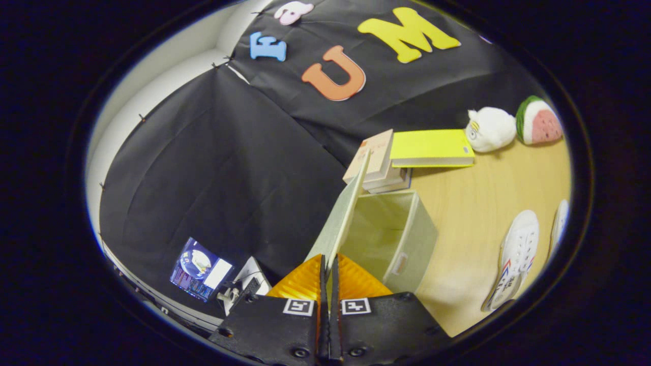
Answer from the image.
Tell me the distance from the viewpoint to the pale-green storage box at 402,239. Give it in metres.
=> Roughly 0.212 metres
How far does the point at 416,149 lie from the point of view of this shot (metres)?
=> Roughly 0.436 metres
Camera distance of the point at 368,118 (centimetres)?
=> Roughly 74.7 centimetres
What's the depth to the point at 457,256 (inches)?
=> Roughly 9.1 inches
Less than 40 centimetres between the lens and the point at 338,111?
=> No
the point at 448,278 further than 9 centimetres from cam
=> Yes
